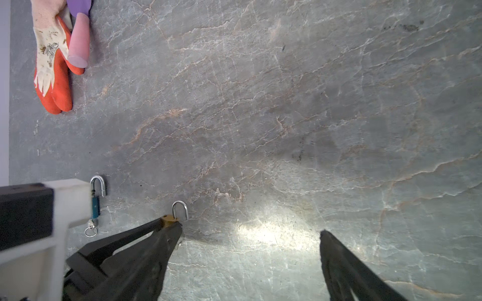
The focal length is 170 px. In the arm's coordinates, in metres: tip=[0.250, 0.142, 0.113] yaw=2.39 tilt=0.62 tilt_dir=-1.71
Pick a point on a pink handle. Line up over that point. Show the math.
Pink handle: pixel (79, 49)
Where the gripper would land: (276, 195)
Offset right in the picture ≈ -0.319 m
Offset up in the picture ≈ 0.205 m
Picture right, in the arm's axes = (cos(yaw), sin(yaw)) = (cos(2.39), sin(2.39)) = (-0.731, 0.683)
Picture up, in the arm's axes = (-sin(yaw), cos(yaw)) = (-0.683, -0.731)
Move = offset right · picture right + offset up · picture up = -0.319 · (-0.731, 0.683) + 0.205 · (-0.683, -0.731) = (0.093, -0.368) m
New position = tip + move = (0.250, 0.142) + (0.093, -0.368) = (0.343, -0.226) m
Length of the move = √(0.093² + (-0.368)²) = 0.380 m
Lined up before moving (within 0.02 m)? 0.380 ≥ 0.02, so no
